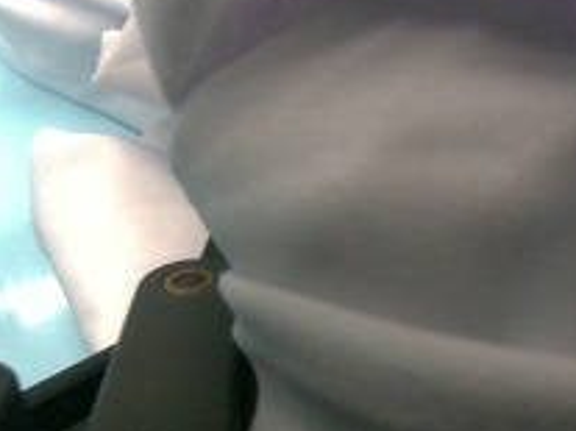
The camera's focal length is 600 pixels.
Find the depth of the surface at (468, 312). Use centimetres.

7

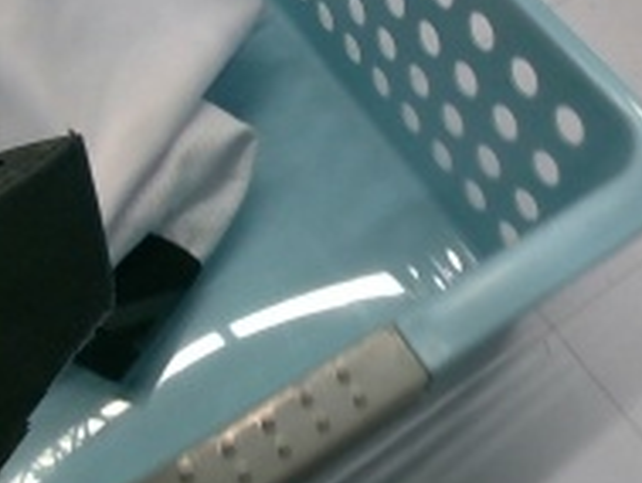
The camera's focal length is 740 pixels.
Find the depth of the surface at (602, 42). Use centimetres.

24

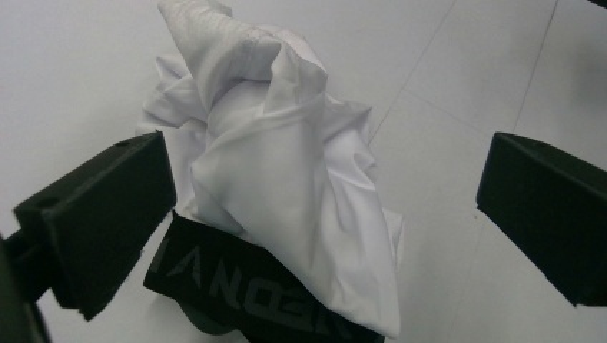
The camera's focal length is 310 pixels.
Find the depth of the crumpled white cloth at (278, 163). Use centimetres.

11

